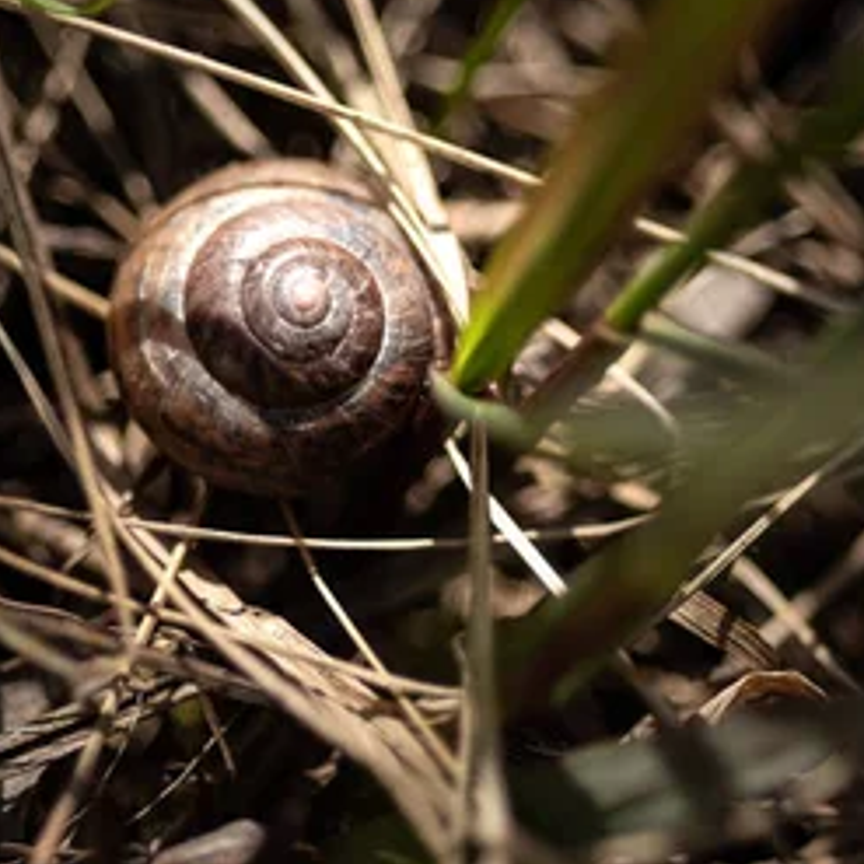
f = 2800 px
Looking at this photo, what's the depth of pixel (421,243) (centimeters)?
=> Depth: 18 cm.
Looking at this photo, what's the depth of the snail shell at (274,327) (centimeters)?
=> Depth: 17 cm.
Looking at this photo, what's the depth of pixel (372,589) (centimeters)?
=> Depth: 18 cm.
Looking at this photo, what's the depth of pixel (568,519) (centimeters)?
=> Depth: 18 cm.
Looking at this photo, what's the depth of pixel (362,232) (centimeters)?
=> Depth: 18 cm.
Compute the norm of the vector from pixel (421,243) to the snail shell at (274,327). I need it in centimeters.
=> Approximately 1 cm.
